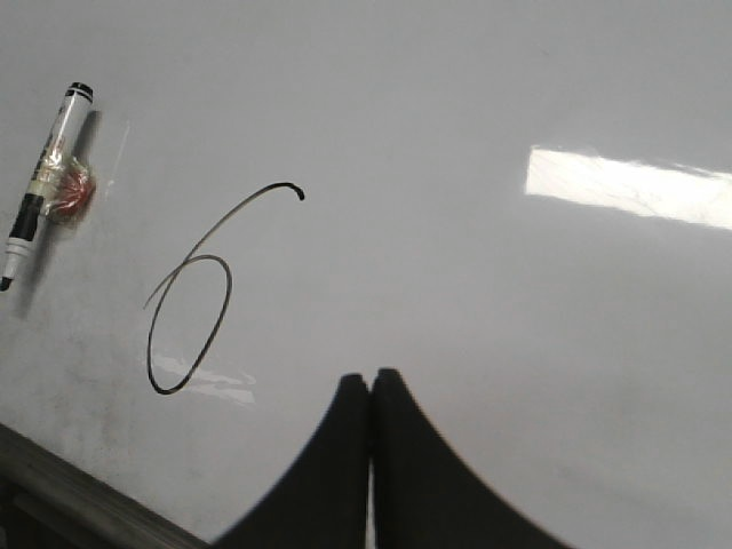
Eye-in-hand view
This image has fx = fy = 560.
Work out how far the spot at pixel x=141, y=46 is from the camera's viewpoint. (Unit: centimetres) 40.5 cm.
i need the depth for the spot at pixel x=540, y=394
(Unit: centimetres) About 23.4 cm.
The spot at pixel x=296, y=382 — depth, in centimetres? Looks like 27.3 cm.
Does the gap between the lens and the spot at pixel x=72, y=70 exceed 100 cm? No
